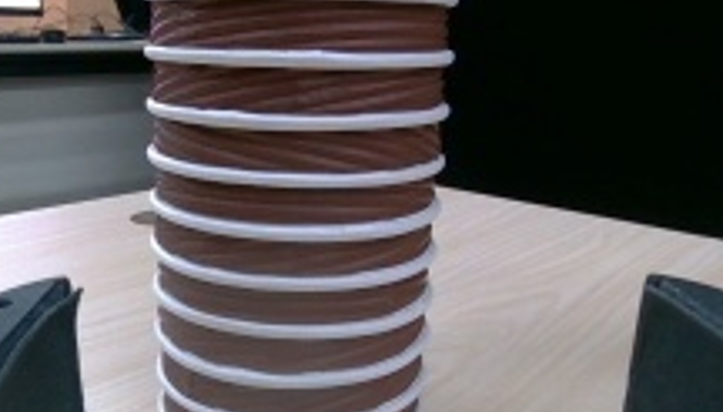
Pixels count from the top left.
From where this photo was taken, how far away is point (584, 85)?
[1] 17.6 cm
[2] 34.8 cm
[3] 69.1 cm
3
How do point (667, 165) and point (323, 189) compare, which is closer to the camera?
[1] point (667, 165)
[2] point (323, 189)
2
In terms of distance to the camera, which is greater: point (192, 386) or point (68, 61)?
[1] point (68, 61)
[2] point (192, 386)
1
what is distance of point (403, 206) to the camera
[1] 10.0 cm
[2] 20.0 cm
2
